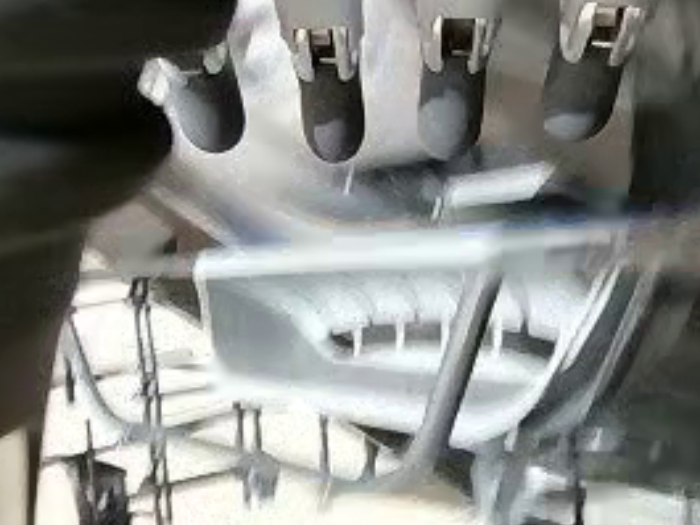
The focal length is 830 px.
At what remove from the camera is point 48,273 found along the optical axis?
6.4 cm

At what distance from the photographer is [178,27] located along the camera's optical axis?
0.204ft

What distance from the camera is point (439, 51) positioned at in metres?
0.159

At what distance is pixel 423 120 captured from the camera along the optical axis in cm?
17.4

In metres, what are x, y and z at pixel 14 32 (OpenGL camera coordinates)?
(-0.021, 0.014, -0.053)

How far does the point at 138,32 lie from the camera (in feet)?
0.194

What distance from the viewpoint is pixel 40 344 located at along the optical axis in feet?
0.220

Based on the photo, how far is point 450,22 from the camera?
0.153 m

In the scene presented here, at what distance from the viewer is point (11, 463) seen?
0.068 meters

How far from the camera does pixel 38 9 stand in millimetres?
53

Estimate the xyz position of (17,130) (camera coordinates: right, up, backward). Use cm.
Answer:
(-2.2, 0.9, -5.7)

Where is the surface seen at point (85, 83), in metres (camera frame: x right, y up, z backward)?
(-0.018, 0.012, -0.059)
